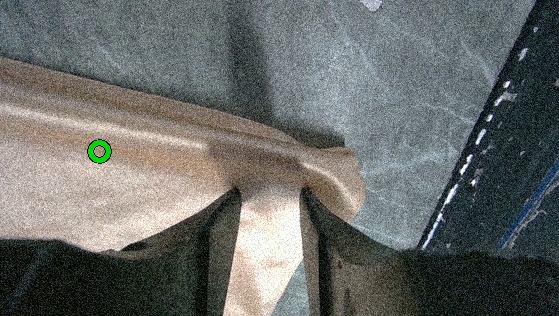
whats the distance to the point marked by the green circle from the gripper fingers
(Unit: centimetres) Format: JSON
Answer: {"result_cm": 8.0}
